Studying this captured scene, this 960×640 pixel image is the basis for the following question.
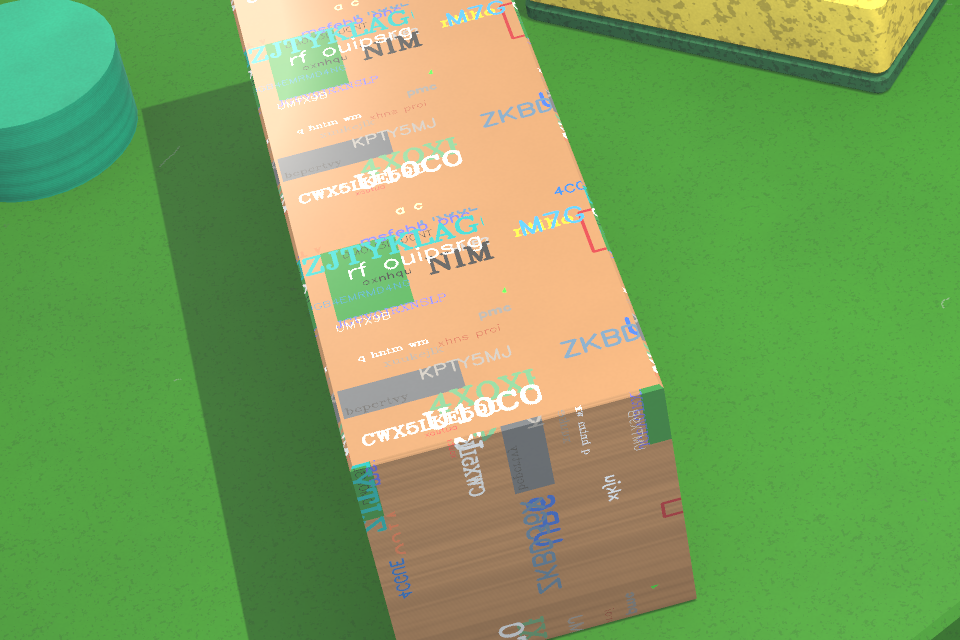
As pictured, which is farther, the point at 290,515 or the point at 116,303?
the point at 116,303

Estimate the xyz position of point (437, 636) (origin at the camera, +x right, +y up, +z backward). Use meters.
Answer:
(-0.010, -0.071, -0.624)

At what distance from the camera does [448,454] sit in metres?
0.587

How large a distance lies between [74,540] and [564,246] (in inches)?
5.88

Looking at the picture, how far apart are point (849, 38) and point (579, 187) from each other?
0.139 m

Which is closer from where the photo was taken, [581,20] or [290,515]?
[290,515]

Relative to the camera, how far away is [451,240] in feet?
2.070

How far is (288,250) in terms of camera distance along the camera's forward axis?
74.6cm

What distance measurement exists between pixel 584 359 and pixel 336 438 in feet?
0.373

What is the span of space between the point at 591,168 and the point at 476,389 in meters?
0.168

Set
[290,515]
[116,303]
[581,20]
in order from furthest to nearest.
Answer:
[581,20] > [116,303] > [290,515]

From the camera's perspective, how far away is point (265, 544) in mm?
669

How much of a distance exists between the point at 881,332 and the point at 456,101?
0.121 m

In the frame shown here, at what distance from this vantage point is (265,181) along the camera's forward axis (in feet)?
2.521

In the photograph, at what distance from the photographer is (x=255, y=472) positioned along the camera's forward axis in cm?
68.7

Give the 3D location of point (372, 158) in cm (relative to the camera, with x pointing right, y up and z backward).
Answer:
(-2.6, 3.8, -65.7)

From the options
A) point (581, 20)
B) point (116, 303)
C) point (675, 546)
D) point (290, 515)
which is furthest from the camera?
point (581, 20)

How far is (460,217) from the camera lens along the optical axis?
2.088ft

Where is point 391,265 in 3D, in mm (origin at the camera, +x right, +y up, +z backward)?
(-20, 12, -628)

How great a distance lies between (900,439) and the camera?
66.2cm

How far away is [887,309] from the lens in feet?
2.277

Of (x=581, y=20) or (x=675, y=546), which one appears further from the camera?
(x=581, y=20)
